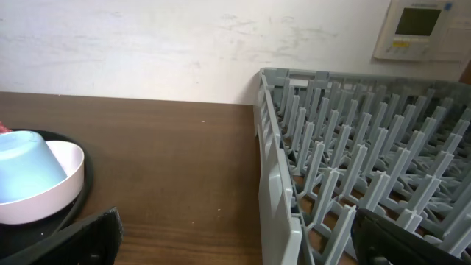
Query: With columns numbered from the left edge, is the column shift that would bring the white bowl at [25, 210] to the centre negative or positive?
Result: positive
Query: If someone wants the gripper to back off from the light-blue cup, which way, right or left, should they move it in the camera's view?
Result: right
